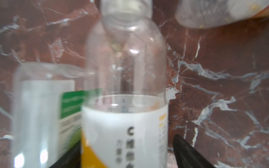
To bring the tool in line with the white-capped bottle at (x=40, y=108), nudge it left.
